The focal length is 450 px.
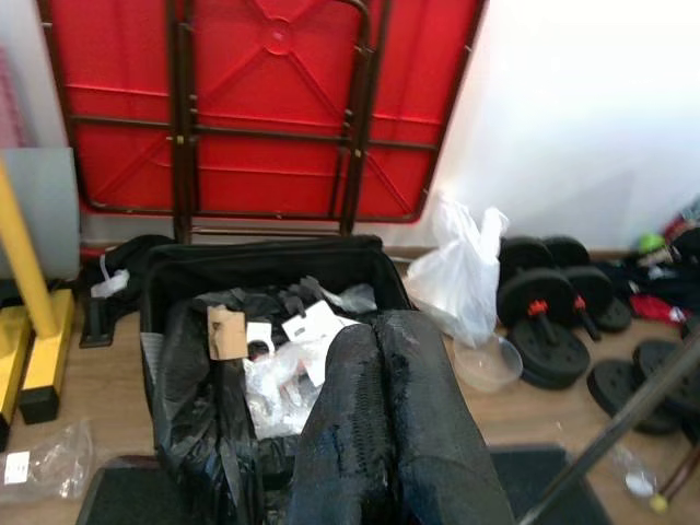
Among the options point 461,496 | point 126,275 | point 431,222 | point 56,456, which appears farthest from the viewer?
point 431,222

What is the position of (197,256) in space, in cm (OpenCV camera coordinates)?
(-30.2, -0.9, 82.3)

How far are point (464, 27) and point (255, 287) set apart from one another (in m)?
0.73

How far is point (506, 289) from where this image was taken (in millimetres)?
1185

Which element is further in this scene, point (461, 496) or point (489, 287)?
point (489, 287)

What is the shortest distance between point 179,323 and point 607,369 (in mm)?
1061

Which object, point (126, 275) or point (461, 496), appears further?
point (126, 275)

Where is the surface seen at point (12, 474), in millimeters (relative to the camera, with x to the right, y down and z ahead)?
(-561, 343, 711)

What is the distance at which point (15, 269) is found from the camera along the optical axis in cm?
81.2

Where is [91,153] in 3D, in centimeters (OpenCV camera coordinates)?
(-57.9, -23.3, 94.6)

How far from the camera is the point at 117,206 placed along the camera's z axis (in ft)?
3.35

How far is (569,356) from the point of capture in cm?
112.6

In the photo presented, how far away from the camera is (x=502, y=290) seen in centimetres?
119.7

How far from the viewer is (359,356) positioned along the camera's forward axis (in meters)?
0.09

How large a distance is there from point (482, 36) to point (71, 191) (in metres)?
0.98

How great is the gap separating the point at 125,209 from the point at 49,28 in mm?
375

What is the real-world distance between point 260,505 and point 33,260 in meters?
0.62

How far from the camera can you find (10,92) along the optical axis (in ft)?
2.88

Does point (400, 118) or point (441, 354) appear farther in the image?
point (400, 118)

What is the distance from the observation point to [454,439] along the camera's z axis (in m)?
0.07

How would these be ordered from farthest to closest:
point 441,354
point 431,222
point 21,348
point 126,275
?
1. point 431,222
2. point 126,275
3. point 21,348
4. point 441,354

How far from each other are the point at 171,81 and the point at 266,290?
17.50 inches

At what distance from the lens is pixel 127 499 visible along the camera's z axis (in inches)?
29.26
